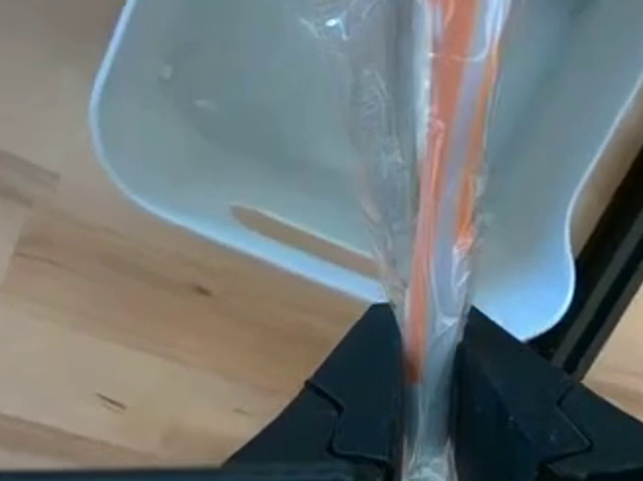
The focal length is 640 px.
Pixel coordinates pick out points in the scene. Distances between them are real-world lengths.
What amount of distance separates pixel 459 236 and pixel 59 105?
17.9cm

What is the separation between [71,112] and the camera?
22.8cm

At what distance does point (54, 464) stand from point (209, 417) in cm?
6.5

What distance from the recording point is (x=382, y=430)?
0.06 metres

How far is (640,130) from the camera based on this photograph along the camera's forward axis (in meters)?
0.25

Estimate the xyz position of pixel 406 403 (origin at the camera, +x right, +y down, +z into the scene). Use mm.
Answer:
(12, 23, 88)

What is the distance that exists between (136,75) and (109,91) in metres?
0.08

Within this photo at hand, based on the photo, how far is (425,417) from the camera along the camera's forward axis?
9.1 centimetres

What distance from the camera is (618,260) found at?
0.26 meters

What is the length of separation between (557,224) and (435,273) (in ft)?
0.40

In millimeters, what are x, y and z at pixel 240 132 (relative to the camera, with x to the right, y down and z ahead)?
(-28, -39, 234)

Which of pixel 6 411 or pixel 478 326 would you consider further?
pixel 6 411

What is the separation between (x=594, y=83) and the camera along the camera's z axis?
206 mm

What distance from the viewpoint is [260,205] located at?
24.5 cm

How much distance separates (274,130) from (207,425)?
0.417 feet

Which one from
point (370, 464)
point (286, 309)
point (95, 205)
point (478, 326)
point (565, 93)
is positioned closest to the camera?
point (370, 464)

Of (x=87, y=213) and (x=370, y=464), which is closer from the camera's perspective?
(x=370, y=464)

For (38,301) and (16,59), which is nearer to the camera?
(16,59)

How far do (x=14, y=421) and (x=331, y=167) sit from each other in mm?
161

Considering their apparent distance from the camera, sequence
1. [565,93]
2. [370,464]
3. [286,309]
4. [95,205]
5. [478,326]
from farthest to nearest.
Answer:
[286,309] → [95,205] → [565,93] → [478,326] → [370,464]

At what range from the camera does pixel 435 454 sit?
0.305 ft

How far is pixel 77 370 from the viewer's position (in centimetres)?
26.0

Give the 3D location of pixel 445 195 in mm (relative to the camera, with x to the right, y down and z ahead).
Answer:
(18, -7, 93)
